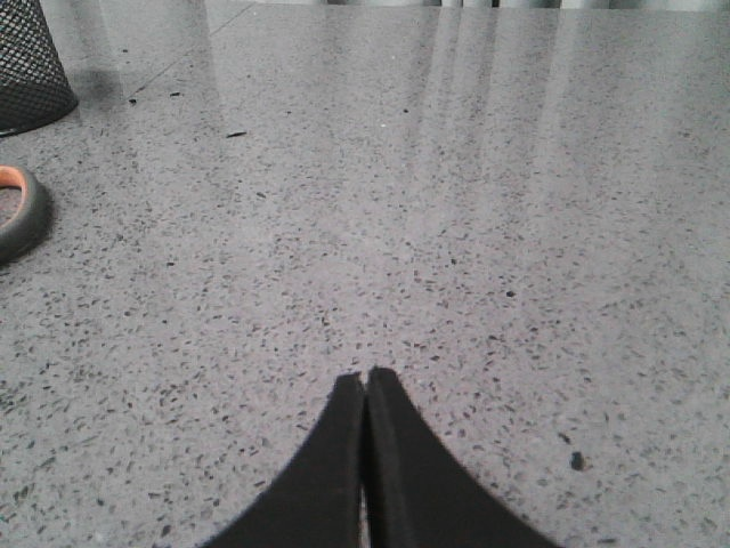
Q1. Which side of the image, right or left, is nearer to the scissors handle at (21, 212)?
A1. left

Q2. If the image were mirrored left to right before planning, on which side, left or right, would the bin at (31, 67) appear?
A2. right

